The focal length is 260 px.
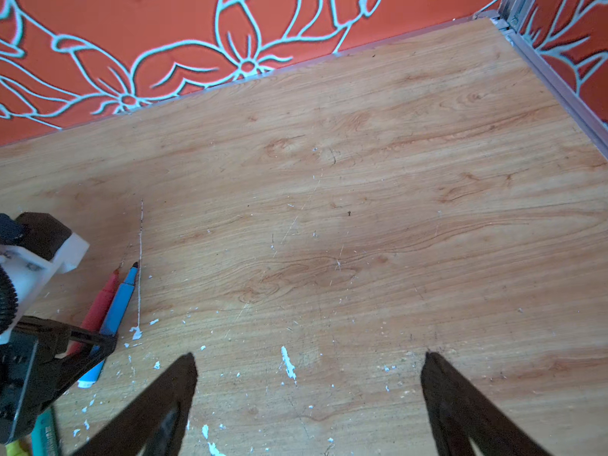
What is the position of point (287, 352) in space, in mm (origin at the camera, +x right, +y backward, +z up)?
(-15, -252, -113)

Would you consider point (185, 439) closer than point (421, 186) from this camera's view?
Yes

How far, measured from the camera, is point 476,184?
0.932 feet

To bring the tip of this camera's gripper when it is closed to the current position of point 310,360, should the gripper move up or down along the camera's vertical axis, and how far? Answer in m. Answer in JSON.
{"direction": "down", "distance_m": 0.070}

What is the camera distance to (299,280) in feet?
0.914

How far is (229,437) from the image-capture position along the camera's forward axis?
0.764 ft

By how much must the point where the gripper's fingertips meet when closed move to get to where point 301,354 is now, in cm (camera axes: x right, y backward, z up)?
(-0.3, -15.3, -6.6)

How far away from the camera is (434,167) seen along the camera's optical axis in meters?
0.304

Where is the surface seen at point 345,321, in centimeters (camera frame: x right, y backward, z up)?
(4.1, -25.3, -8.6)

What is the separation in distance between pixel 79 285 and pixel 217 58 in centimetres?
38.1

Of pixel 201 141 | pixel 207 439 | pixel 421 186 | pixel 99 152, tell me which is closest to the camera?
pixel 207 439

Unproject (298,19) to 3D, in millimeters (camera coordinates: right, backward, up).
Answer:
(-8, -402, 315)

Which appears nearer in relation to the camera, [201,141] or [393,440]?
[393,440]

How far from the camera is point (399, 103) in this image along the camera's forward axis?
0.355 m

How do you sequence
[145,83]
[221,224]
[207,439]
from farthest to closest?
[145,83] → [221,224] → [207,439]

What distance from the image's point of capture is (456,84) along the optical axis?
34.9cm

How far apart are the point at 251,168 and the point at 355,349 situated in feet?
0.817

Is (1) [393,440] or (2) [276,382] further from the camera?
(2) [276,382]

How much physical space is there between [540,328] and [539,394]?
1.94 inches

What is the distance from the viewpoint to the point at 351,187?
1.028 feet

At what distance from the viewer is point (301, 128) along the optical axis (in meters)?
0.369

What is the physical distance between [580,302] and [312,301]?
240 millimetres

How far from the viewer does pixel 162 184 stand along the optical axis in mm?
374

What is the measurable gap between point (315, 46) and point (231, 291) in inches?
16.04

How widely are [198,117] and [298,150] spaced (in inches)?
7.57

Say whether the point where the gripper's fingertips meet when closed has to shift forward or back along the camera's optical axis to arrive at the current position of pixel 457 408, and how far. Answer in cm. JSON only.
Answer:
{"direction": "back", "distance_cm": 2.2}

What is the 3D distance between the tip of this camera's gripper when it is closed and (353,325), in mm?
167
